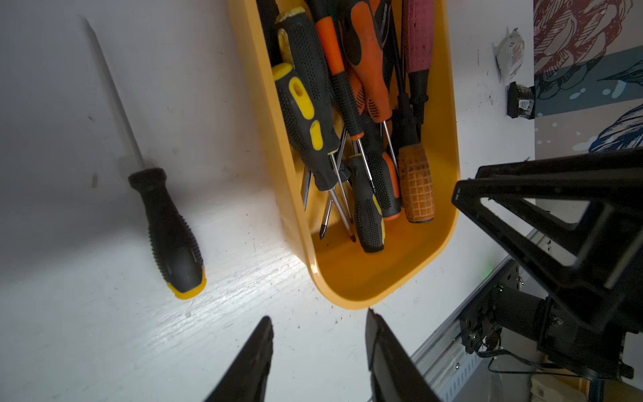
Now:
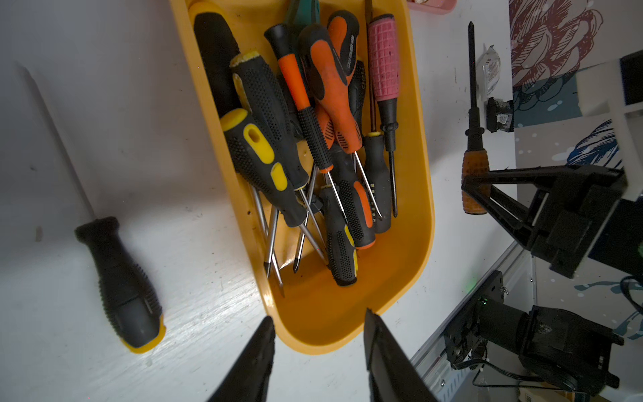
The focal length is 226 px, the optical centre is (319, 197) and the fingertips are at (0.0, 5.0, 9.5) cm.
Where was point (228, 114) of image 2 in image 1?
[276, 66]
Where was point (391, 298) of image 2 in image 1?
[413, 269]
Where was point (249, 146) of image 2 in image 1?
[293, 100]
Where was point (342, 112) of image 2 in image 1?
[375, 78]
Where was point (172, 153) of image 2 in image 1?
[212, 114]
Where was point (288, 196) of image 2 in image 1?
[322, 158]
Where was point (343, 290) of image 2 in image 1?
[370, 257]
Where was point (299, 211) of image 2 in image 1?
[331, 175]
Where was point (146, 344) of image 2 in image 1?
[190, 290]
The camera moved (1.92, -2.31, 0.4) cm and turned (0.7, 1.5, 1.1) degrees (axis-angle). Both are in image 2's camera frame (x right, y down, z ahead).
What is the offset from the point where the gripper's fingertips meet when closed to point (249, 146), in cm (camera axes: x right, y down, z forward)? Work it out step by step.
Match in image 1: (293, 100)
Lens distortion: small
Without the rotation = (293, 100) rotated by (-0.7, -1.5, -1.1) degrees = (285, 103)
Parallax in y = 103 − 146 = -43 px
Pixels from centre = 103 − 197 = -94 px
Depth = (focal length × move down − pixels from centre × move ahead) / parallax = (226 × (-2.31) − (-94) × 0.4) / (-43) = (-522.06 − (-37.6)) / (-43) = -484.46 / (-43) = 11.3 cm
Right of the camera ≈ -3.5 cm
Down from the camera ≈ -2.4 cm
Offset = (right, down, depth) − fingertips = (-3.5, -2.4, 11.3) − (0.0, 5.0, 9.5) = (-3.5, -7.4, 1.8) cm
Is that point where the fingertips would close? no
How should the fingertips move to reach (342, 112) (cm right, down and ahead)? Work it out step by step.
Match in image 1: (375, 78)
Lens distortion: small
Without the rotation = (375, 78) rotated by (-0.7, -1.5, -1.1) degrees = (366, 81)
Parallax in y = 81 − 112 = -31 px
Pixels from centre = 81 − 197 = -116 px
Depth = (focal length × move down − pixels from centre × move ahead) / parallax = (226 × (-2.31) − (-116) × 0.4) / (-31) = (-522.06 − (-46.4)) / (-31) = -475.66 / (-31) = 15.3 cm
Right of the camera ≈ 1.5 cm
Down from the camera ≈ -5.4 cm
Offset = (right, down, depth) − fingertips = (1.5, -5.4, 15.3) − (0.0, 5.0, 9.5) = (1.5, -10.4, 5.8) cm
Is that point where the fingertips would close? no
